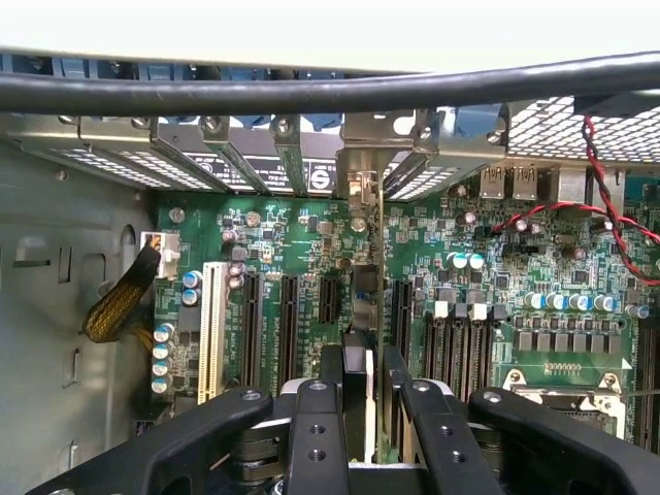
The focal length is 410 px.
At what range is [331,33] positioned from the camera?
0.076 meters

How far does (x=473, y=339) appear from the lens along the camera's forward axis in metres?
0.233

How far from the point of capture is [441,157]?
0.414ft

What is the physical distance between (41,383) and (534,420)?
167 mm

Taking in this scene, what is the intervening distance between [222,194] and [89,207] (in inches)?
2.89

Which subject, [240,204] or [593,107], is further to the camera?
[240,204]

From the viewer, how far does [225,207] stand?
0.767 ft

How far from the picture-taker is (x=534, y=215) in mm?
233

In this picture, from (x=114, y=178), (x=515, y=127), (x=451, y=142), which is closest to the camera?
(x=451, y=142)

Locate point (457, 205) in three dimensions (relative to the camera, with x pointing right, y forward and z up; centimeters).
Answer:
(7.5, 23.6, 2.7)

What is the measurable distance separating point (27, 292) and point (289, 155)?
0.341 ft

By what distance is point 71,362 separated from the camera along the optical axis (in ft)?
0.556

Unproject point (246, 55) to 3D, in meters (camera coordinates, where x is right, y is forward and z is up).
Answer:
(-0.015, 0.076, 0.037)

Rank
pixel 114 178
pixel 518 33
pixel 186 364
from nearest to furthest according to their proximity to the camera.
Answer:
pixel 518 33
pixel 114 178
pixel 186 364

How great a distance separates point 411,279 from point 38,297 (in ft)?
0.584

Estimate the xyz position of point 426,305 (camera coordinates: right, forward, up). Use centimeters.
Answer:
(5.6, 23.6, -3.1)

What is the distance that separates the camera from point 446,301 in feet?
0.712

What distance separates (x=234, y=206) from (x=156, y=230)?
0.048m

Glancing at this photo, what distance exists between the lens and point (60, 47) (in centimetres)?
7.5

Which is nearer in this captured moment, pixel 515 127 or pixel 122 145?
pixel 122 145

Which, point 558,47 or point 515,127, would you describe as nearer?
point 558,47

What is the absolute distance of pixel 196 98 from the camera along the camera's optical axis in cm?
8.0

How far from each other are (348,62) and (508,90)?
1.27 inches
